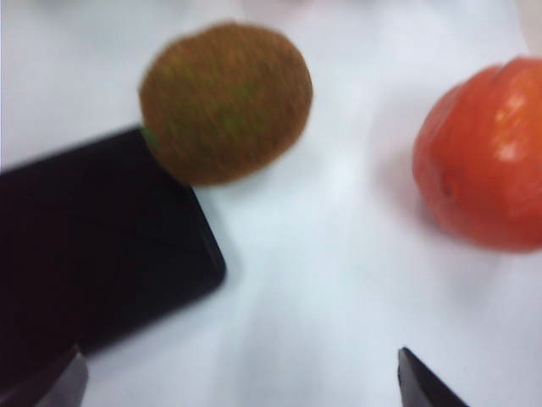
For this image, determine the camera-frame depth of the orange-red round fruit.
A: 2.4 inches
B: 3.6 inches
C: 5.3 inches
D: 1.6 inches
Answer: C
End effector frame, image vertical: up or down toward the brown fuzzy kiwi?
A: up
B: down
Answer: A
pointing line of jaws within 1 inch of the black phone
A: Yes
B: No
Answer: B
